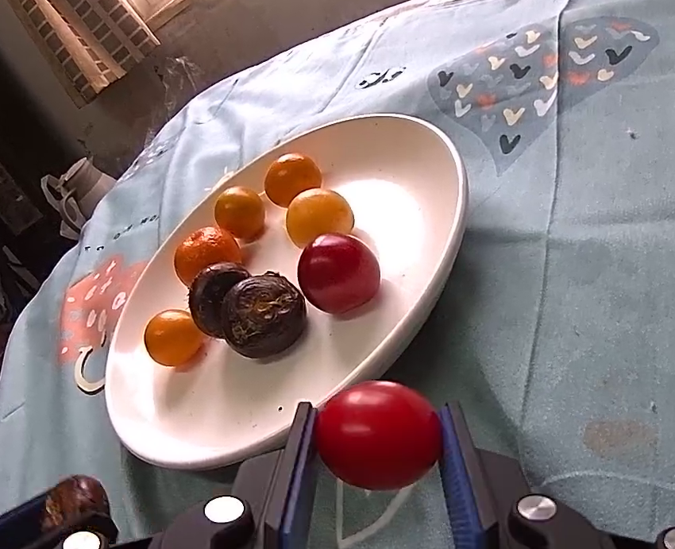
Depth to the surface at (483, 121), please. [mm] The range from the camera to the surface at (483, 121) is 298 millimeters.
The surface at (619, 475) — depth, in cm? The surface at (619, 475) lies at roughly 12.8 centimeters from the camera.
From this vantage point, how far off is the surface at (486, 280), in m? Relative to the camera, the surface at (486, 280) sits at a depth of 0.217 meters.
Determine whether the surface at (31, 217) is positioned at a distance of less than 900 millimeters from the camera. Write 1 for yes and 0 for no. 0
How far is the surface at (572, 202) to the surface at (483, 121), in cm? The distance of the surface at (572, 202) from the surface at (483, 121) is about 10.5 centimeters.
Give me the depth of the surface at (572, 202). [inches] Relative to the camera, the surface at (572, 202) sits at a depth of 8.6 inches.
